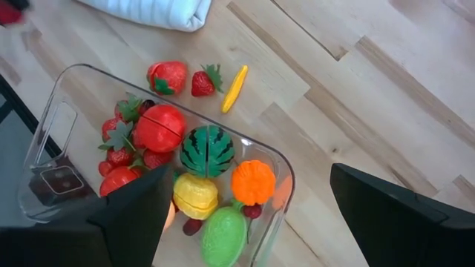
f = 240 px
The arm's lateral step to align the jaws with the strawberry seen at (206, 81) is 4.8 centimeters left.
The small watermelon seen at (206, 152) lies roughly 15.2 centimeters from the fingertips.
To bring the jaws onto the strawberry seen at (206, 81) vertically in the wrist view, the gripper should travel 1.0 centimeters up.
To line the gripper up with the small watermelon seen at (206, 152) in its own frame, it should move 4.3 centimeters left and 5.3 centimeters down.
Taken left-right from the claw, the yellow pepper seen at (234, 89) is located 1.4 centimeters left.
